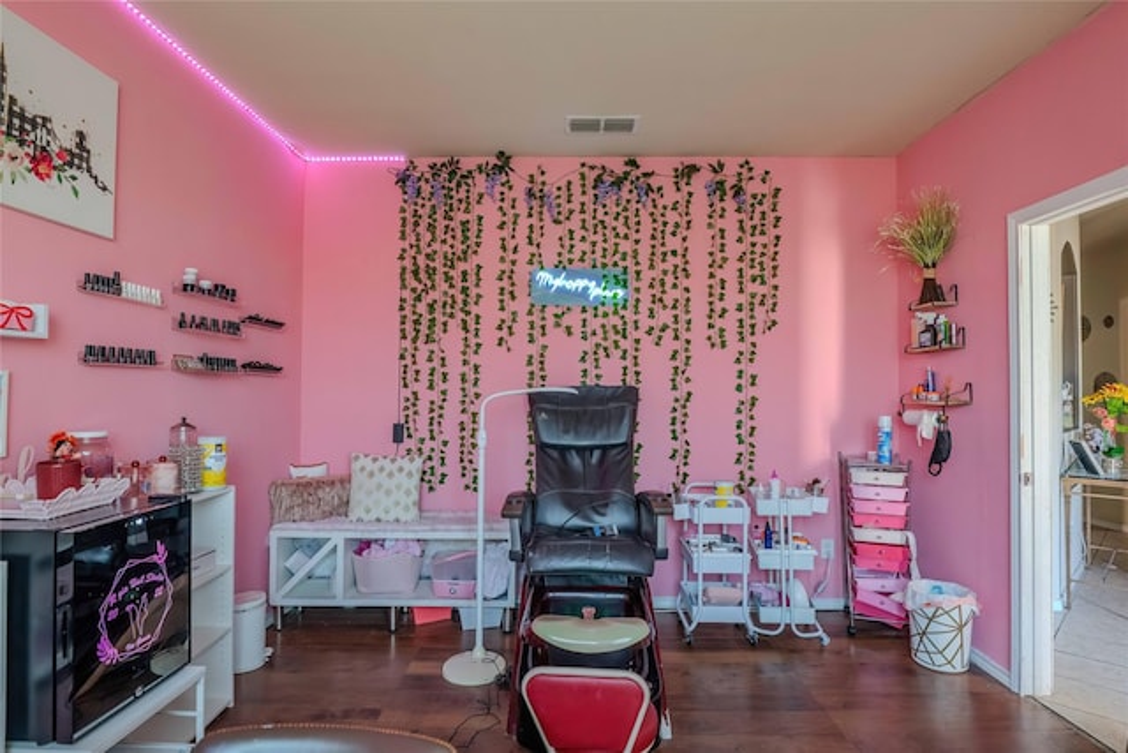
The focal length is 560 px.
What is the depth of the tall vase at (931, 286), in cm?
297.7
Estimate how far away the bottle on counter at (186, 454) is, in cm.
224.2
